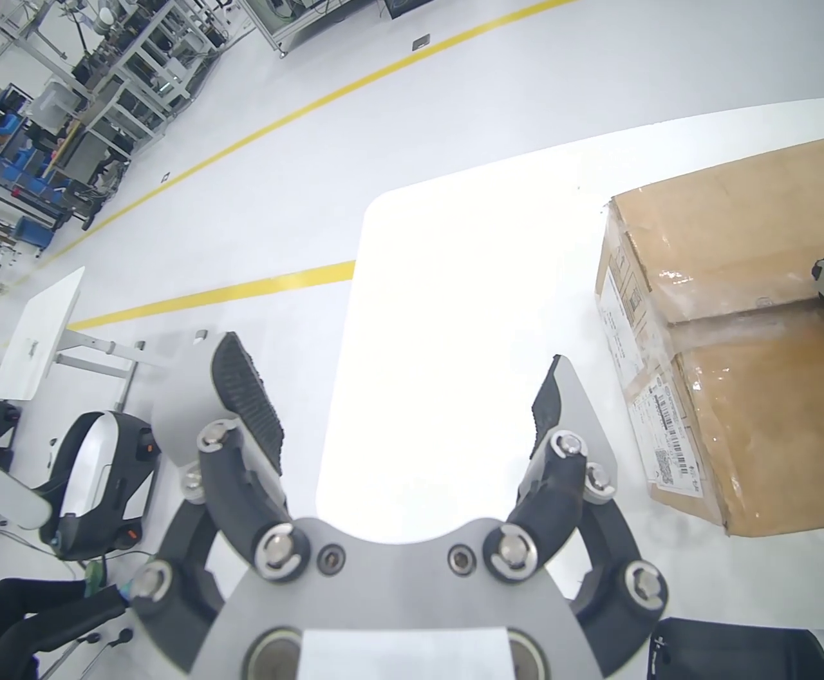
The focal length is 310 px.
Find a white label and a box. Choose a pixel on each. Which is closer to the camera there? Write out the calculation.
White label: at (667, 456), depth: about 22.5 cm
Box: at (711, 308), depth: about 18.8 cm
Compare the depths: 18.8 < 22.5
Closer: box
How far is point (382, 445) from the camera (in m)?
0.433
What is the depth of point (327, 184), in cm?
172.5
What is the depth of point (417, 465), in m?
0.403
